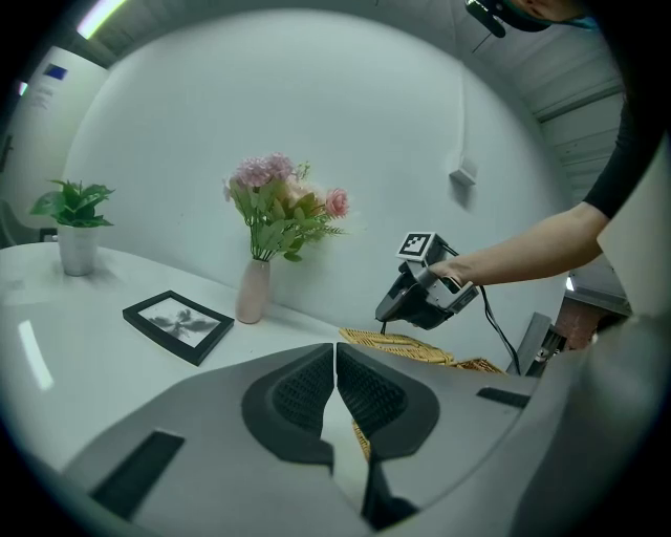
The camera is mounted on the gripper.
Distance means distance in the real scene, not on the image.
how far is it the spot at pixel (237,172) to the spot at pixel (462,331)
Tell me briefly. About 0.816 m, straight-line.
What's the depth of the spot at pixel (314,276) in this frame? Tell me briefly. 0.415 m from the camera.
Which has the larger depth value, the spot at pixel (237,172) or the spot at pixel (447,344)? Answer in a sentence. The farther one is the spot at pixel (447,344).
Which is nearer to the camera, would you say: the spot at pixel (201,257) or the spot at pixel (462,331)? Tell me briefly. The spot at pixel (201,257), I think.
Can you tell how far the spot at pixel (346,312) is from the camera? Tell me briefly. 0.437 m from the camera.
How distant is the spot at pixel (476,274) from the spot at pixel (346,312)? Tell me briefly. Just about 0.323 m.
